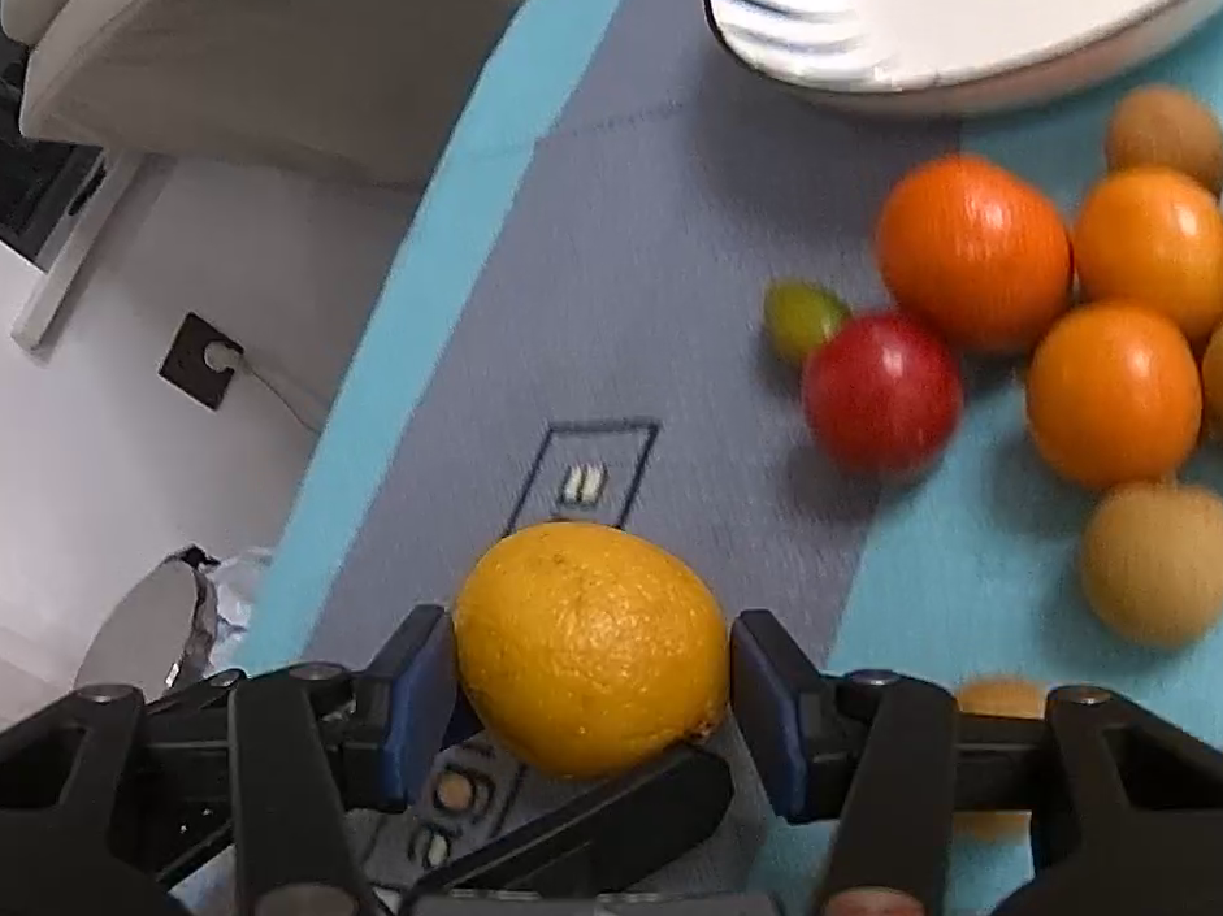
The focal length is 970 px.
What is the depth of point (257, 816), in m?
0.067
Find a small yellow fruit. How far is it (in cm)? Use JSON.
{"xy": [1161, 554], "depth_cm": 12.2}
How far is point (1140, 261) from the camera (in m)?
0.143
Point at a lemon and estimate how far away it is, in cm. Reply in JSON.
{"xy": [590, 641], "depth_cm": 13.2}
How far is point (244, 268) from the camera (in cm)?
108.4
